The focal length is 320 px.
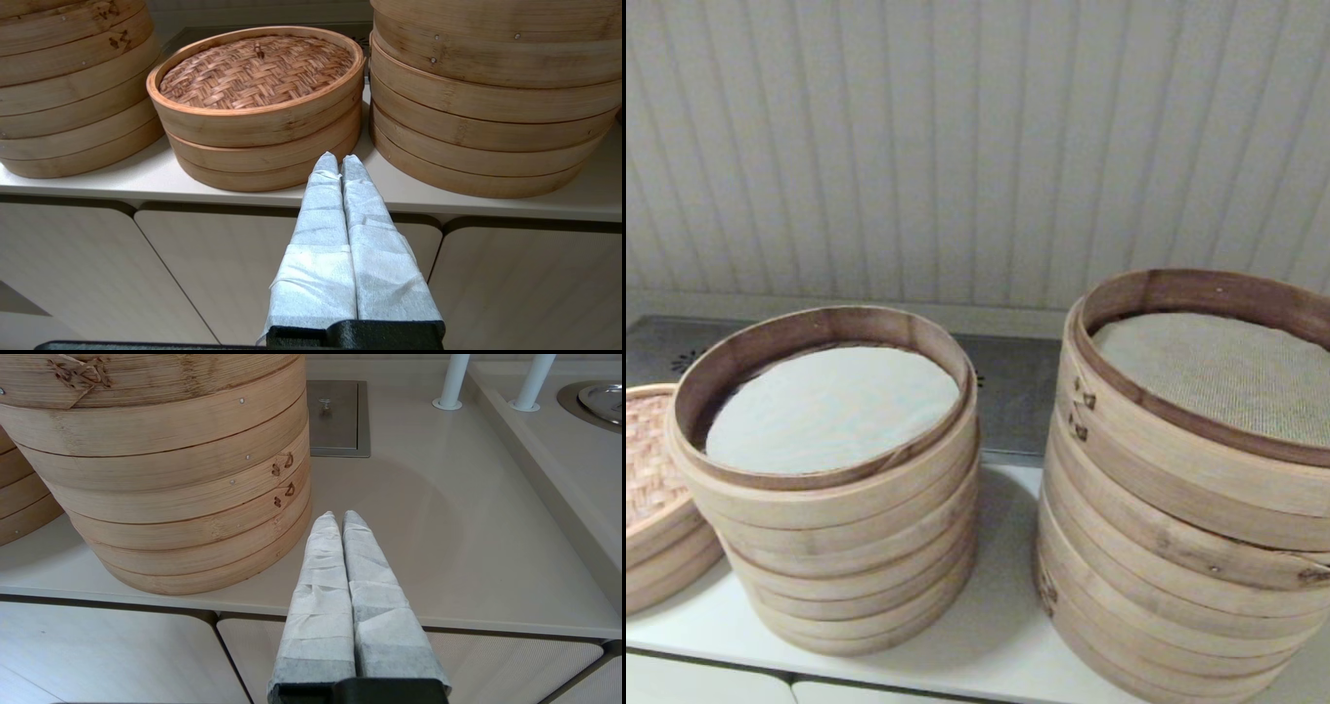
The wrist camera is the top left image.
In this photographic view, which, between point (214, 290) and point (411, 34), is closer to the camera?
point (411, 34)

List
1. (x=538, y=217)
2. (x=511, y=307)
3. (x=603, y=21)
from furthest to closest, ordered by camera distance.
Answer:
(x=511, y=307) → (x=538, y=217) → (x=603, y=21)

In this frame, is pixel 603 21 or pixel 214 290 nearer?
pixel 603 21

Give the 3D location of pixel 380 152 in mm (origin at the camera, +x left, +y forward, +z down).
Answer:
(-88, 405, -34)

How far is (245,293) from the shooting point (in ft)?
1.910

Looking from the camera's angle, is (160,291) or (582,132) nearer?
(582,132)

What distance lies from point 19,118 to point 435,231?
525 millimetres

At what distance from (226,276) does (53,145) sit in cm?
31.6

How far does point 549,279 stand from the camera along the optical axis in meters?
0.414

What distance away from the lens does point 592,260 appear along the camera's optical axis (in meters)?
0.374

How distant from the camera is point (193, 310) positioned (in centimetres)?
69.0

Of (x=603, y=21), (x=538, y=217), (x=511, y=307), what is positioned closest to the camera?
(x=603, y=21)

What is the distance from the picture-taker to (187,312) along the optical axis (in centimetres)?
70.5

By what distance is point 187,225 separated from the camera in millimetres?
449

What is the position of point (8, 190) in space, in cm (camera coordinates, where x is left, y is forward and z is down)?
(44.8, 46.2, 1.6)

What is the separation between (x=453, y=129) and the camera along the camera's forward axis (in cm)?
31.0

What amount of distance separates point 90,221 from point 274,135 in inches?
14.04

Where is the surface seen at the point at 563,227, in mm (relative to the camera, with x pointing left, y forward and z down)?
(-279, 348, 54)

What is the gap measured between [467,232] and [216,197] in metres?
0.308

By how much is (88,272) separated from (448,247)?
0.675 m

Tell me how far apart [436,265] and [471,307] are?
0.139 metres

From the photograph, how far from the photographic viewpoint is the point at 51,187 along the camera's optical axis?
1.462 ft

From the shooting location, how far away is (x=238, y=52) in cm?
42.5
